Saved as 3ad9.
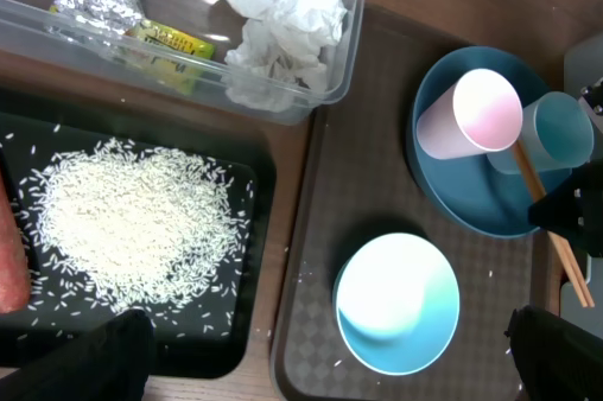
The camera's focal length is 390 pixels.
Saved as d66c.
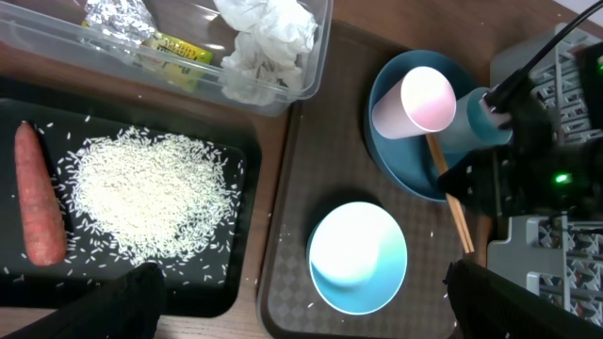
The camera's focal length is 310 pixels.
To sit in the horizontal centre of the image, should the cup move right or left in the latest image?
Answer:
left
